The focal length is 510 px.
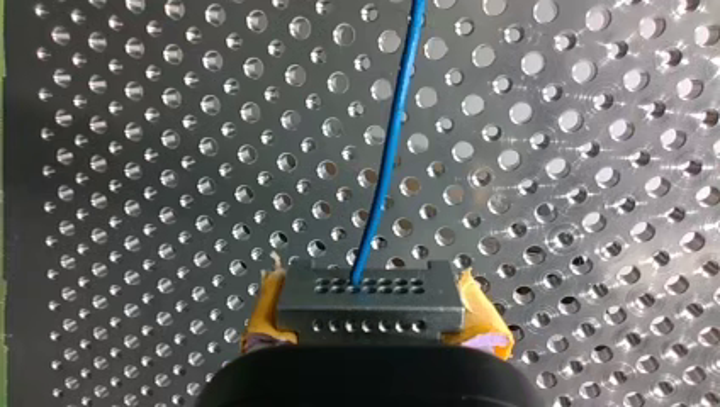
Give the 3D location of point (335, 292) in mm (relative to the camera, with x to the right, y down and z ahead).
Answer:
(-6, 17, 115)

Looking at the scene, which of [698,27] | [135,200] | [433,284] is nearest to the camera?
[433,284]

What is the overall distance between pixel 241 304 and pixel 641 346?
195mm

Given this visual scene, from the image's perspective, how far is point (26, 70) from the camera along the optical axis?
0.26 meters

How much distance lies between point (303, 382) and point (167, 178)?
21.3 centimetres

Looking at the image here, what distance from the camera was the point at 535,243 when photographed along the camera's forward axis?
0.23m

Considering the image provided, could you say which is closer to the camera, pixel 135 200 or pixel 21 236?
pixel 135 200

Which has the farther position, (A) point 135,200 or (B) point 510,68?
(A) point 135,200

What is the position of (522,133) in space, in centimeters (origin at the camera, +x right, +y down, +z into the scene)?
(6.8, -3.6, 21.8)

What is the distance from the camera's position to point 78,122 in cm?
26.0

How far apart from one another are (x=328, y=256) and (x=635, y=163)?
14.2 centimetres

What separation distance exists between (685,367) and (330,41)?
21.6cm

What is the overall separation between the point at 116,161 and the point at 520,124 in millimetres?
198

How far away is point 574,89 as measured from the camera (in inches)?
8.23

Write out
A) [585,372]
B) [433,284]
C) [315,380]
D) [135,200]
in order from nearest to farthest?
[315,380]
[433,284]
[585,372]
[135,200]

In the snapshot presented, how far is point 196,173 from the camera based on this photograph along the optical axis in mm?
254

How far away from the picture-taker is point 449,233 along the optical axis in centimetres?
23.8

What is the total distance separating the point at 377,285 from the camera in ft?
0.39

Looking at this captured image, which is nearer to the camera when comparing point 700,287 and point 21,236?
point 700,287

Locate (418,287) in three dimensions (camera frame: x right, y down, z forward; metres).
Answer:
(0.013, 0.016, 0.117)

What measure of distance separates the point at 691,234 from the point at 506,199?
0.08 m

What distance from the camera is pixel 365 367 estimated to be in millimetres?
74

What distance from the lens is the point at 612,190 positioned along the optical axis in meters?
0.22
